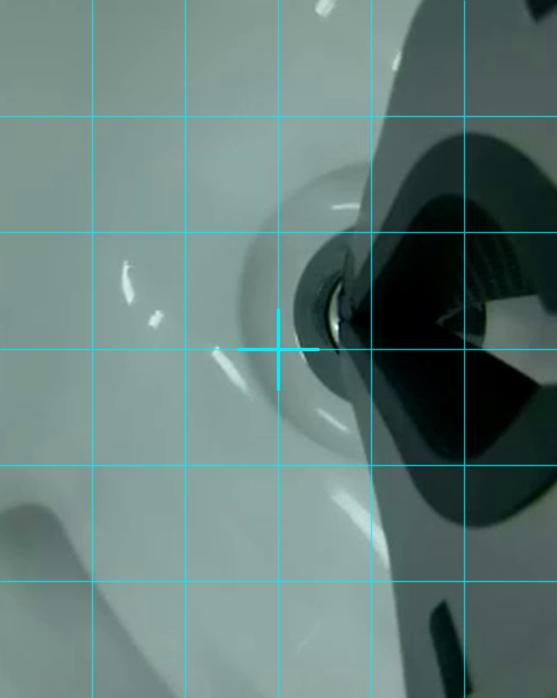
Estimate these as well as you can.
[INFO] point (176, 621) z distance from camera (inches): 15.8
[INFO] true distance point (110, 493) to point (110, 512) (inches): 1.2
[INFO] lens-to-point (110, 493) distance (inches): 15.9
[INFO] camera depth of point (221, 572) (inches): 17.3
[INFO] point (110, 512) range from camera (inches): 15.8
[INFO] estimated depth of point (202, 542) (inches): 17.1
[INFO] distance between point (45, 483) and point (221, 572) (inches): 11.8
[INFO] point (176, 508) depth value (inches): 16.8
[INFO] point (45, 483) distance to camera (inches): 14.7
